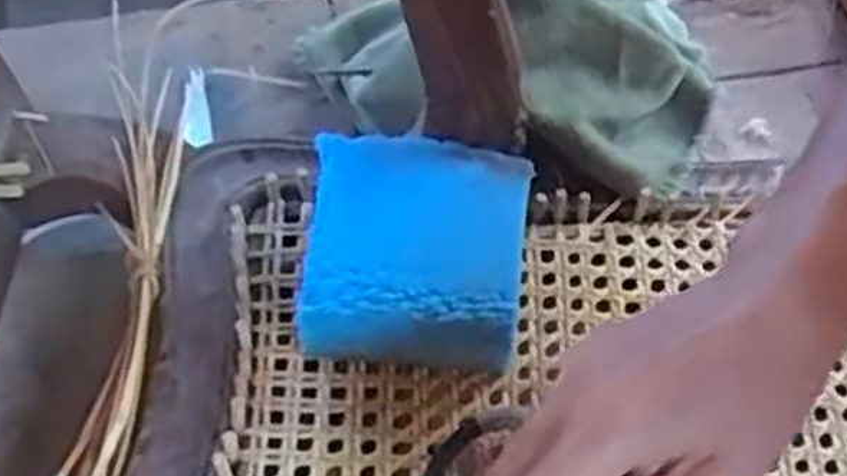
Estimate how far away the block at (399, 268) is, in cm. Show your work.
Opposite edges: (424, 136), (402, 362)
Actual span: about 10.1 cm
Apparent span = sqrt((424 - 402)^2 + (362 - 136)^2) = 227 px
Focal length: about 1040 px
Depth = focal length * actual span / apparent span = 1040 * 10.1 / 227 = 46.3 cm
